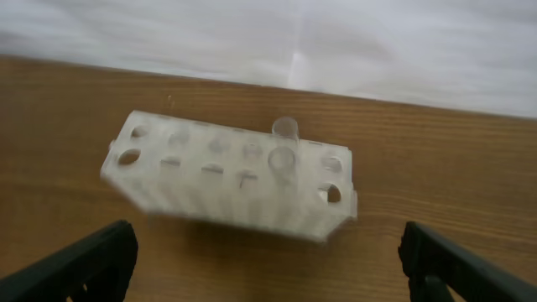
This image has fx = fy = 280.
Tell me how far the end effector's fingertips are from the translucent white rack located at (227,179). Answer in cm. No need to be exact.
11 centimetres

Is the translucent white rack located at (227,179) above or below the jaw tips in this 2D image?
above

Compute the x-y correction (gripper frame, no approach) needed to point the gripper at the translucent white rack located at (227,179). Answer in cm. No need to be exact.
3 centimetres to the left, 4 centimetres down

